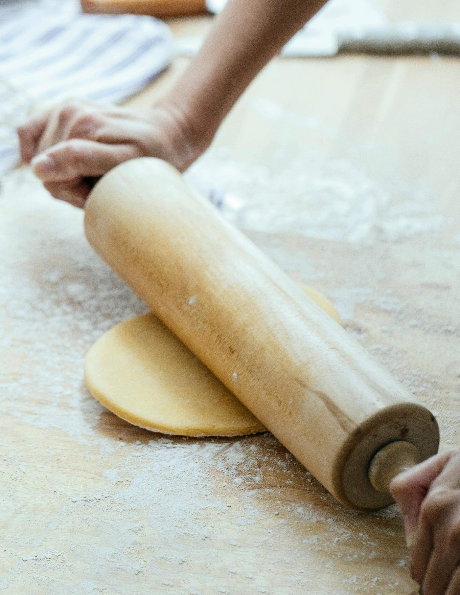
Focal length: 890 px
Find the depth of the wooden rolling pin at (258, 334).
Around 51.1cm.
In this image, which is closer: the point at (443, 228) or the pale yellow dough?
The pale yellow dough.
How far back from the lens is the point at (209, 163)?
Around 81.4cm.
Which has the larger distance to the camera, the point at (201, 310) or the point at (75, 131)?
The point at (75, 131).
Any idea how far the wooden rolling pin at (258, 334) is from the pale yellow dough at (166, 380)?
Around 7.3cm.
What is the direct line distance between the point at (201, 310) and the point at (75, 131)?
Around 20.1cm.
